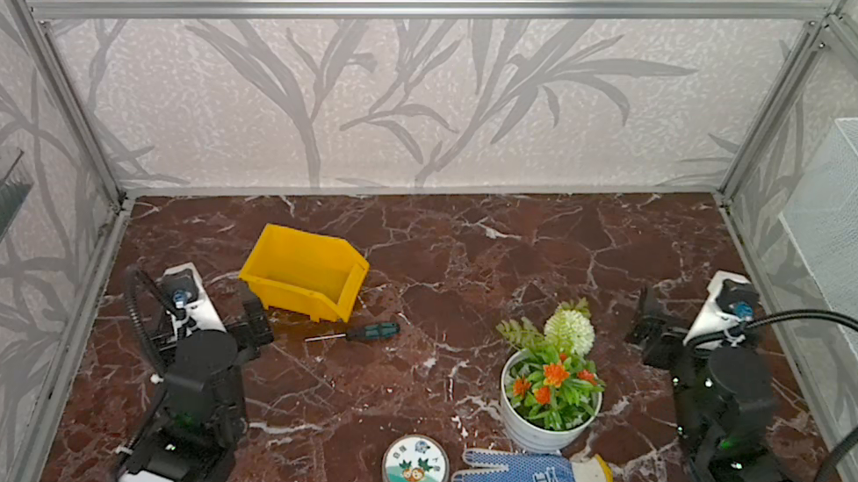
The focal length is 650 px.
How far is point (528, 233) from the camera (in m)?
1.18
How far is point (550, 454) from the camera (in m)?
0.91
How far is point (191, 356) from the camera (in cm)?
60.7
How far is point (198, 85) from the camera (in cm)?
109.2
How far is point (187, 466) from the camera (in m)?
0.59
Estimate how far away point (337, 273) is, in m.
1.06
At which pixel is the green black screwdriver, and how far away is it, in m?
(375, 332), 1.016 m
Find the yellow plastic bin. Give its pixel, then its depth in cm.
(317, 275), 106.8 cm
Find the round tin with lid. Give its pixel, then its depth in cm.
(415, 467), 81.1 cm
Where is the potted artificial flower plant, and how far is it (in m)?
(552, 395), 0.775 m
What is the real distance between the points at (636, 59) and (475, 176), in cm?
35.0
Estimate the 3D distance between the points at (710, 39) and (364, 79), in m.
0.57
